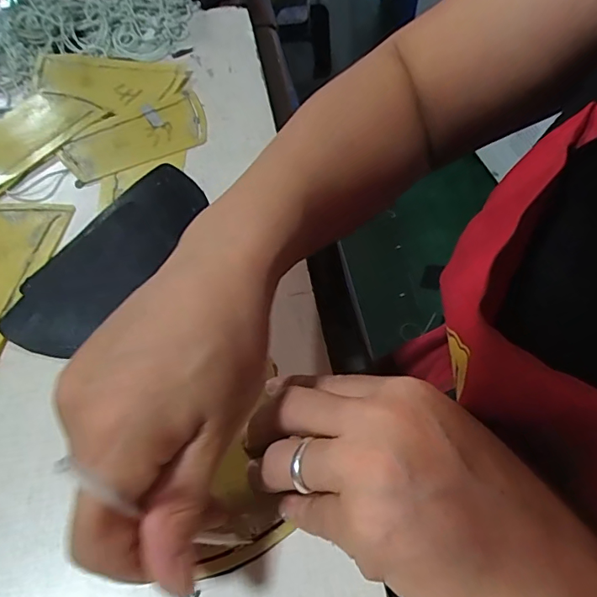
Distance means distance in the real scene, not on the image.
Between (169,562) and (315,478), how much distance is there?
59 millimetres

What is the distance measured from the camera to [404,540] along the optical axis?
160 millimetres

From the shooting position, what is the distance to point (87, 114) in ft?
1.26

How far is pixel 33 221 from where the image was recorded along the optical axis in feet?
1.08

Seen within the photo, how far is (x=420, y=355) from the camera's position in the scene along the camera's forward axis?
377mm

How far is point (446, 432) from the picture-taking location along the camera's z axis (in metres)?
0.18

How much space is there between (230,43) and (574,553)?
479 mm

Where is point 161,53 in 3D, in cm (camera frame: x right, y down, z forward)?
(-12.7, -22.7, 44.5)

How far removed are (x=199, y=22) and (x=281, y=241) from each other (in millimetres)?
391

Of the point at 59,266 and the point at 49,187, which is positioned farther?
the point at 49,187

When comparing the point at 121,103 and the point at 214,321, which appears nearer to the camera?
the point at 214,321

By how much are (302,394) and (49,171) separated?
0.902ft

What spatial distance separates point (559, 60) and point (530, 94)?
0.074 ft

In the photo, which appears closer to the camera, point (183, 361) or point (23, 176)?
point (183, 361)

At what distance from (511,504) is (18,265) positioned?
1.010 feet

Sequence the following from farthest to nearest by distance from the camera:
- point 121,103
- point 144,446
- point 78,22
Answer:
point 78,22 > point 121,103 > point 144,446

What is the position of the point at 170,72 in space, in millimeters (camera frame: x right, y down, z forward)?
(-112, -197, 419)

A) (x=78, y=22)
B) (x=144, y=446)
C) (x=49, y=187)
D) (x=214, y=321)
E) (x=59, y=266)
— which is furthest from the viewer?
(x=78, y=22)

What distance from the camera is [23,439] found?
0.25 meters

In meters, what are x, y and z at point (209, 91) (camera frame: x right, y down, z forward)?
(-0.077, -0.181, 0.418)

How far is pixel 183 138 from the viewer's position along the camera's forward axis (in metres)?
0.38

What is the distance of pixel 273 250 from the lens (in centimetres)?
20.1

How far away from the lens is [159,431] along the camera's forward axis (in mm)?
159
